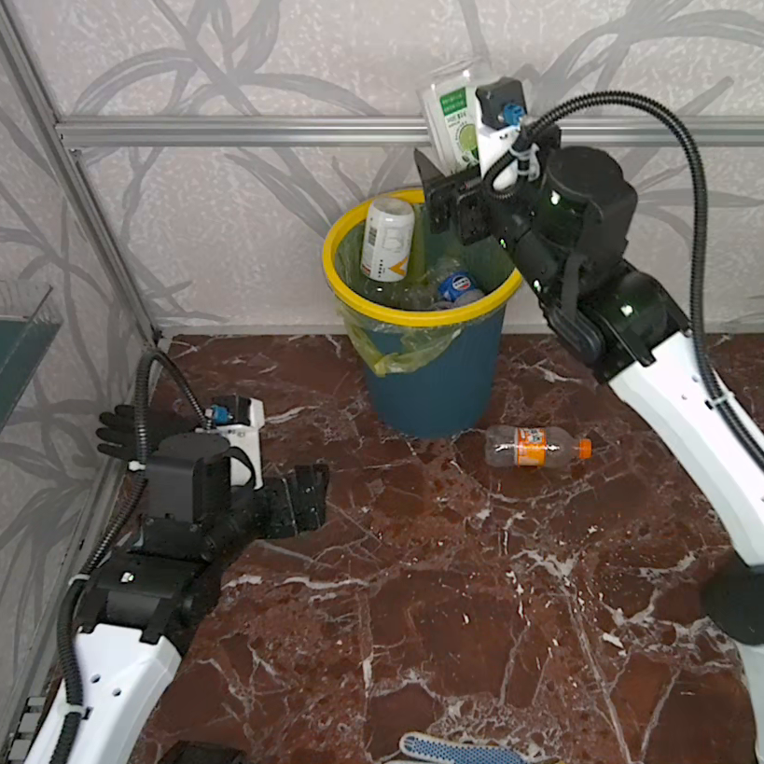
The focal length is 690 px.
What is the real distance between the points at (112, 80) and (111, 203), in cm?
20.3
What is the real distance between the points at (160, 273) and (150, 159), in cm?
22.0
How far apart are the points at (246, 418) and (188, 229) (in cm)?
57.7
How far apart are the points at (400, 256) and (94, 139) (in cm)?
45.6
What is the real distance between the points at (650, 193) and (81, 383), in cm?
94.6
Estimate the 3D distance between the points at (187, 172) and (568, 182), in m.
0.747
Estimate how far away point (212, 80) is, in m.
0.937
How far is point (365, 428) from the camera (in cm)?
110.8
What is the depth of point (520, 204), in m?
0.586
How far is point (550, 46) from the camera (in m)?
0.907
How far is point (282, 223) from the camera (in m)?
1.113
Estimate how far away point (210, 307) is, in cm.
124.0
